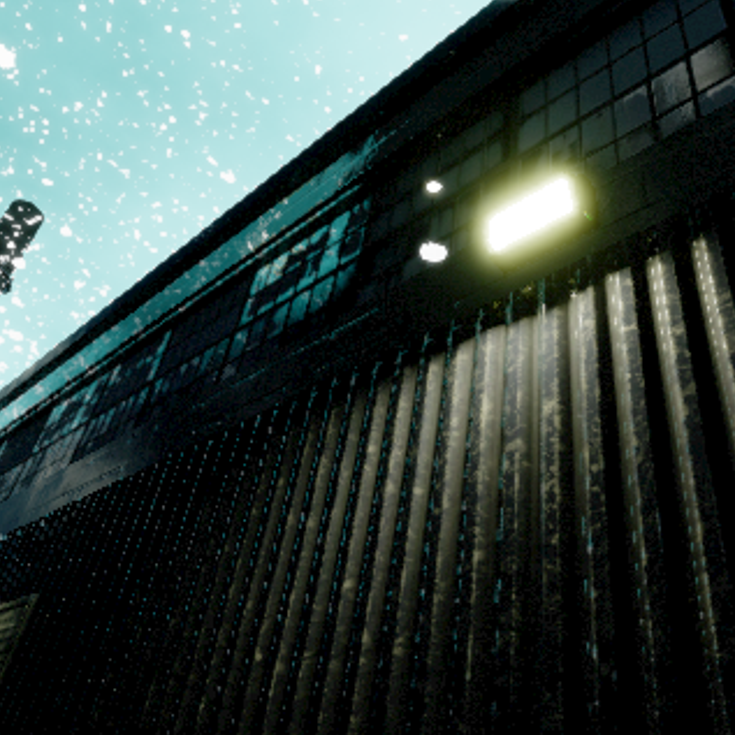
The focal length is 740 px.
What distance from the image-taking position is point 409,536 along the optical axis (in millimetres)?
3023

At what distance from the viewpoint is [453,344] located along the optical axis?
3528 millimetres

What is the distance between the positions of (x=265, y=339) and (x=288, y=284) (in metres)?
0.53

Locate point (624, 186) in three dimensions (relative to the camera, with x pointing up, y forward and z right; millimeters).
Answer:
(787, 3285, 1108)

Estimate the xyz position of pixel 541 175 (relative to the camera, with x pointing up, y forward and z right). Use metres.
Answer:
(1.04, 4.07, 0.93)

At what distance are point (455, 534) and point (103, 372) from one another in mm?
6073

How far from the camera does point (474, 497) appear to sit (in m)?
2.89

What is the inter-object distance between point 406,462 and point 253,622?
1042 millimetres

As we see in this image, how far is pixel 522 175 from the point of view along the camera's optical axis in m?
4.20

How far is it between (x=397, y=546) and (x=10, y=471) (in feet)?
23.0

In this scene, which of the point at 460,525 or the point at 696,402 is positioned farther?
the point at 460,525

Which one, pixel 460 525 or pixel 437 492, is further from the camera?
pixel 437 492

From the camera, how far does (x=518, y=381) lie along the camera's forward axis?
121 inches

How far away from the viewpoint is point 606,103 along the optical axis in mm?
4011

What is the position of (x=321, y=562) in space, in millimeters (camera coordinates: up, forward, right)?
(-867, 3324, -213)

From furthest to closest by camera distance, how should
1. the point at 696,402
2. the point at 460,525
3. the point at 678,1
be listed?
the point at 678,1
the point at 460,525
the point at 696,402

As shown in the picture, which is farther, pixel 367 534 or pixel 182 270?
pixel 182 270

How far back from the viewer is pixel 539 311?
3.23 meters

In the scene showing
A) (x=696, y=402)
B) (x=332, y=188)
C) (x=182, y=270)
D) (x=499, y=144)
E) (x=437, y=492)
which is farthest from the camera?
(x=182, y=270)

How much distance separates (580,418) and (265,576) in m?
1.71

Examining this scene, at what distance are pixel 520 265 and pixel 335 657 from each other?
190cm

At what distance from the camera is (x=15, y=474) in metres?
8.32

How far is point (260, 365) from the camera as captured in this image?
4.90 metres
